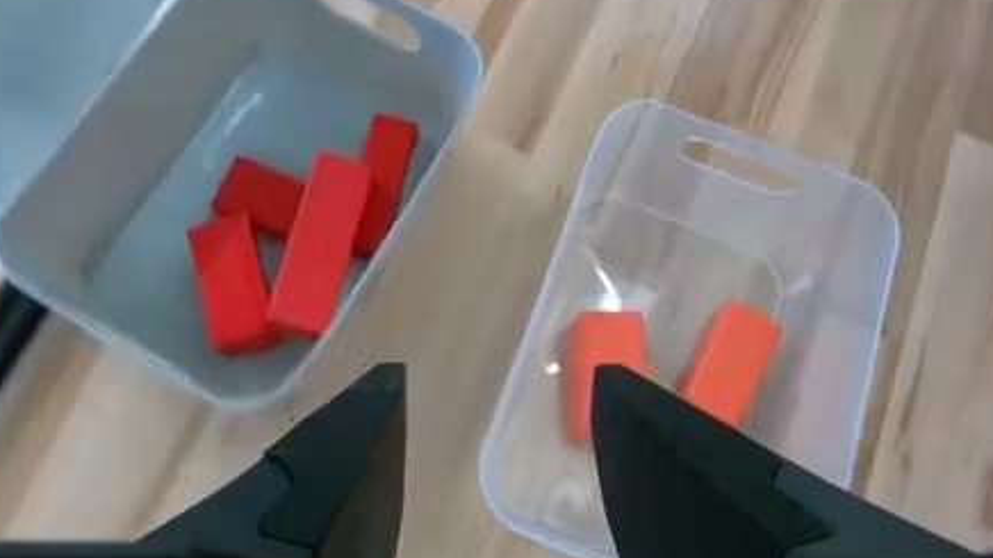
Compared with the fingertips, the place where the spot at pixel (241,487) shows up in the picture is lower.
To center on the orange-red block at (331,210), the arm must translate left.
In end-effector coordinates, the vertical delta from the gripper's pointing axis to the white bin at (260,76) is 0.02 metres up.
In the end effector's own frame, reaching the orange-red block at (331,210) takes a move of 0.06 metres left, 0.04 metres down and 0.24 metres forward.
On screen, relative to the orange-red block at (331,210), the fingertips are lower.
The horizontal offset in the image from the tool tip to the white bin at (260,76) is 0.11 metres left.
